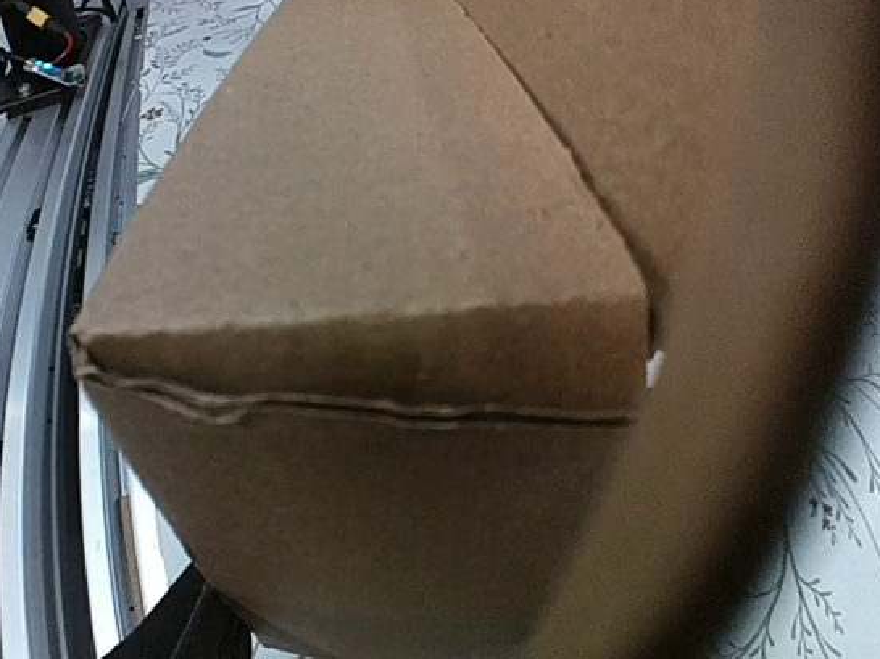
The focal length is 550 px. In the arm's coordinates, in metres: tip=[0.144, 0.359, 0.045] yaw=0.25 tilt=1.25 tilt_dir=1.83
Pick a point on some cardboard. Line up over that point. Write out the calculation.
Cardboard: pixel (361, 327)
Going straight down, the gripper lands at: (379, 552)
Gap right in the image ≈ -0.001 m
Gap up in the image ≈ -0.006 m (as if seen from straight overhead; perspective puts the point's pixel above the landing spot)
Image right, in the arm's axes = (cos(yaw), sin(yaw)) = (cos(0.25), sin(0.25)) = (0.969, 0.247)
Image up, in the arm's axes = (-sin(yaw), cos(yaw)) = (-0.247, 0.969)
Move = gap right · image right + gap up · image up = -0.001 · (0.969, 0.247) + (-0.006) · (-0.247, 0.969) = (0.001, -0.006) m
New position = tip + move = (0.144, 0.359) + (0.001, -0.006) = (0.145, 0.353) m
Length of the move = √(0.001² + (-0.006)²) = 0.006 m
Lined up already (within 0.02 m)? 0.006 < 0.02, so yes
